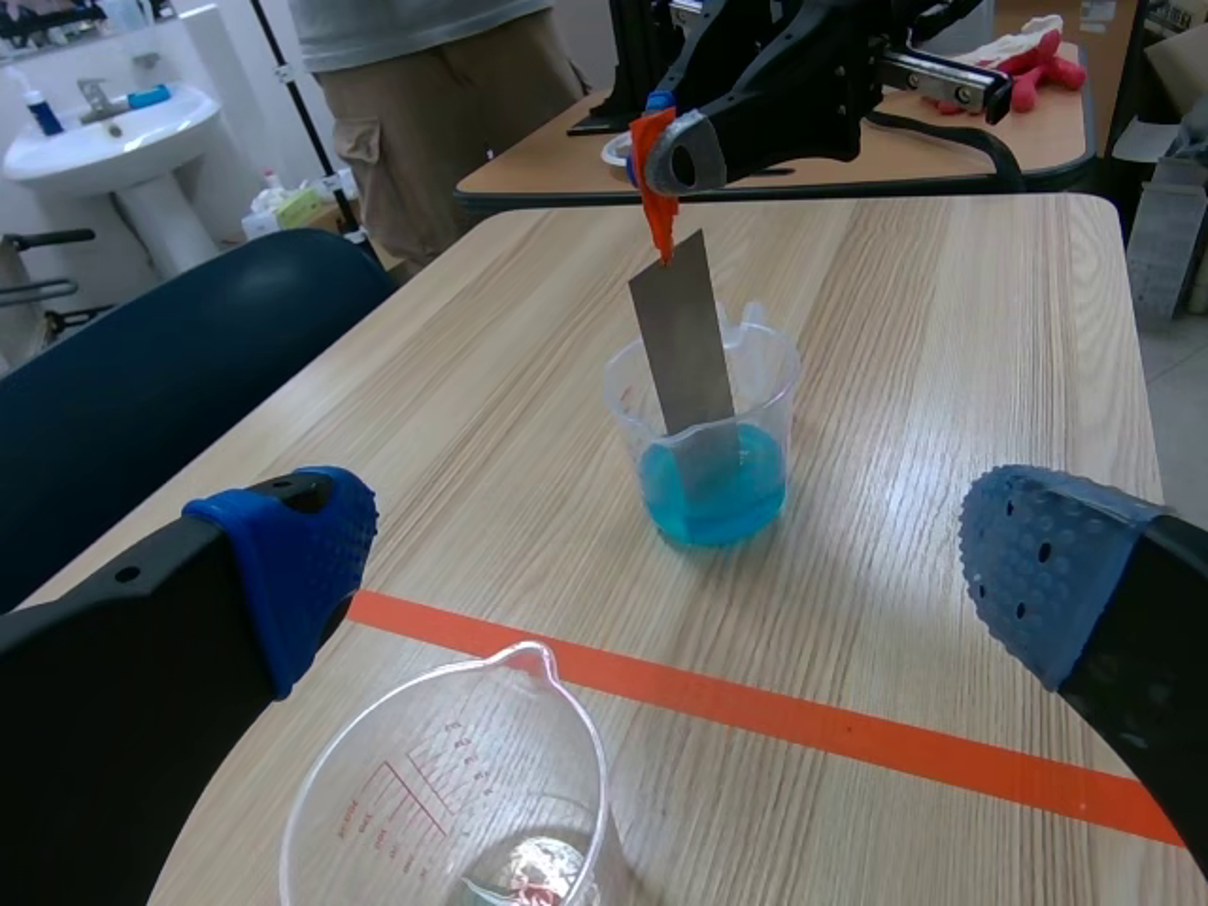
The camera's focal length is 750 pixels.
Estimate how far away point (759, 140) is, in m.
0.27
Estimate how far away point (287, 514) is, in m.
0.09
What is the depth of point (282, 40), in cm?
179.6
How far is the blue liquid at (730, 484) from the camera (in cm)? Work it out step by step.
Real size ≈ 6.9 cm
Edge pixels: (648, 505), (783, 472)
Size in the image = √((783 - 648)² + (505 - 472)²) = 139 px
Distance = focal length · real size / size in the image = 750 · 6.9 / 139 = 37.2 cm
